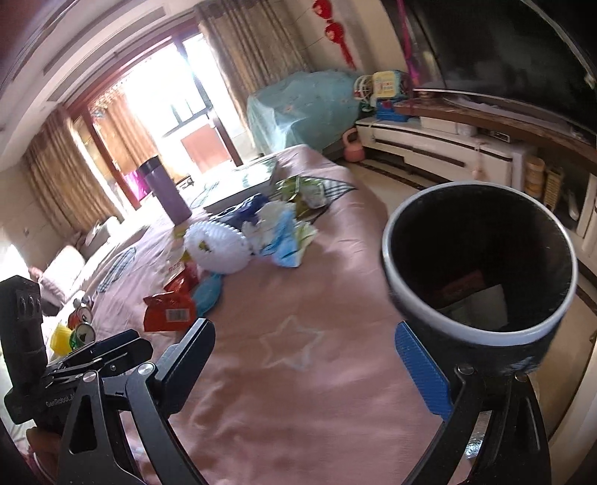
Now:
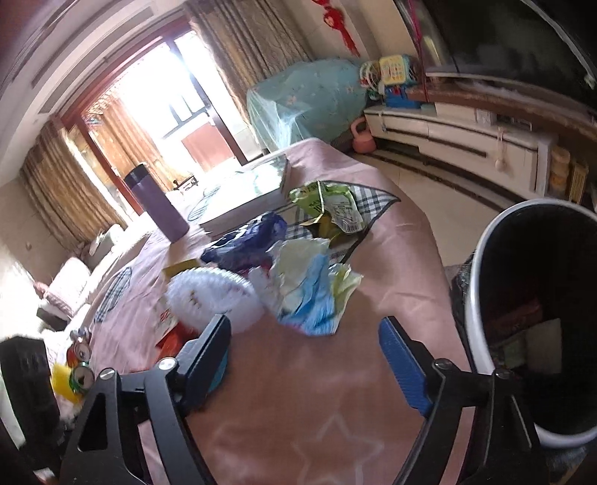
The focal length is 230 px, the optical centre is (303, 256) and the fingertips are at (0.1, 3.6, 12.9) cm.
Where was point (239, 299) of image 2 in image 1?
[234, 242]
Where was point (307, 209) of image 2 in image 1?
[288, 194]
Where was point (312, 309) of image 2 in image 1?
[281, 243]
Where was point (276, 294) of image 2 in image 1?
[259, 236]
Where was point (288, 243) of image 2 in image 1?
[268, 204]
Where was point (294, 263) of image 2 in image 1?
[271, 214]
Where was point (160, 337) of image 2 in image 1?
[167, 282]
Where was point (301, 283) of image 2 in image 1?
[275, 226]
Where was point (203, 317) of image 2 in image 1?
[209, 257]
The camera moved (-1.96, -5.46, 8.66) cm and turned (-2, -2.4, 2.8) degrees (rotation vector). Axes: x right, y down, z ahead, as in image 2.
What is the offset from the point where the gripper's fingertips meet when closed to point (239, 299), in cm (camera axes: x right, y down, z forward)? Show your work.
Match in image 1: (234, 242)
Lens distortion: small
Corrected for the turn = (234, 242) rotated by (2, 2.4, -2.8) degrees = (243, 237)
Shift in y = 237 − 299 = -62 px
Pixels from centre = 237 − 256 = -19 px
Depth = (focal length × move down − pixels from centre × move ahead) / shift = (230 × (-5.46) − (-19) × 8.66) / (-62) = (-1255.8 − (-164.54)) / (-62) = -1091.26 / (-62) = 17.6 cm
Right of the camera ≈ -5.1 cm
Down from the camera ≈ 3.5 cm
Offset = (right, down, depth) − fingertips = (-5.1, 3.5, 17.6) − (0.1, 3.6, 12.9) = (-5.2, -0.1, 4.7) cm
If I closed now, would that point be between the fingertips? no
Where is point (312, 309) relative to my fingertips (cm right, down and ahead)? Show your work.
Match in image 1: (281, 243)
Lens distortion: small
Corrected for the turn = (281, 243) rotated by (2, 2.4, -2.8) degrees = (290, 236)
Shift in y = 236 − 309 = -73 px
Pixels from centre = 236 − 256 = -20 px
Depth = (focal length × move down − pixels from centre × move ahead) / shift = (230 × (-5.46) − (-20) × 8.66) / (-73) = (-1255.8 − (-173.2)) / (-73) = -1082.6 / (-73) = 14.8 cm
Right of the camera = (x − centre x) × depth / focal length = (312 − 303) × 14.8 / 230 = 0.6 cm
Down from the camera = (y − centre y) × depth / focal length = (309 − 256) × 14.8 / 230 = 3.4 cm
Offset = (right, down, depth) − fingertips = (0.6, 3.4, 14.8) − (0.1, 3.6, 12.9) = (0.5, -0.2, 1.9) cm
If I closed now, would that point be between the fingertips? no
